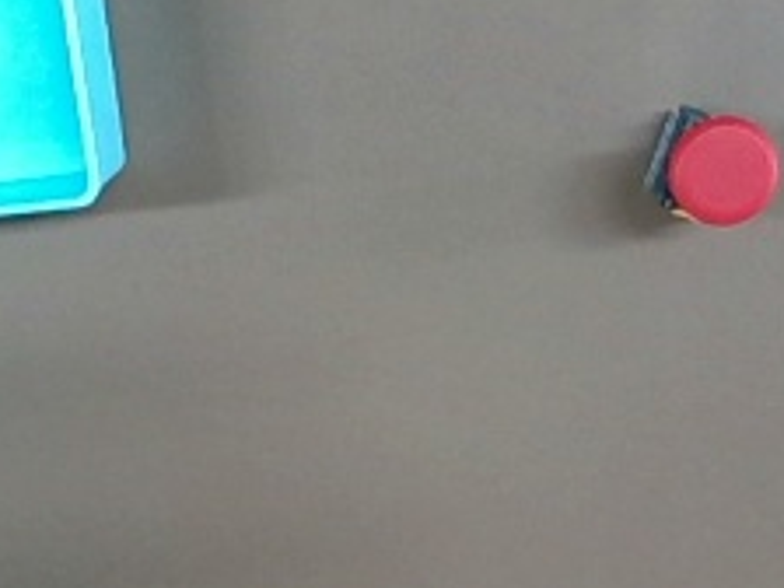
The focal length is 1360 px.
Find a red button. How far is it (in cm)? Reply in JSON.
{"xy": [722, 173], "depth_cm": 48.0}
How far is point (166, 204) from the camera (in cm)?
55.8
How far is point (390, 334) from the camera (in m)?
0.566
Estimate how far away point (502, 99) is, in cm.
54.9
